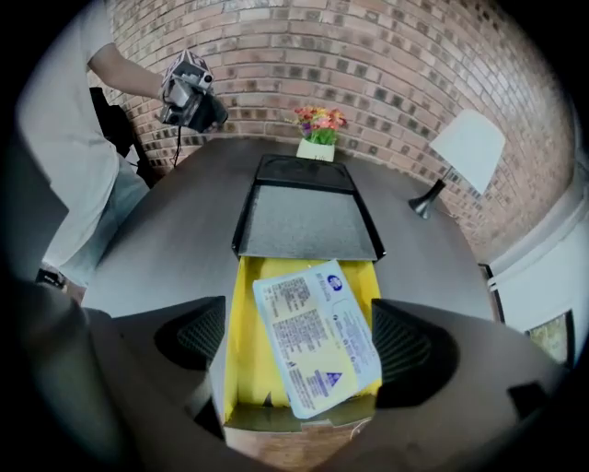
farther from lens, the tissue pack at (318, 337) or the open yellow box at (245, 355)	the open yellow box
the surface at (336, 116) depth value	12.6 inches
closer one (the surface at (381, 177), the black tray at (307, 222))	the black tray at (307, 222)
the surface at (219, 353) camera distance	5.5 inches
real distance the open yellow box at (245, 355) to the tissue pack at (318, 337)	4.5 inches
the surface at (219, 353) to the black tray at (307, 222) straight line	9.0 inches
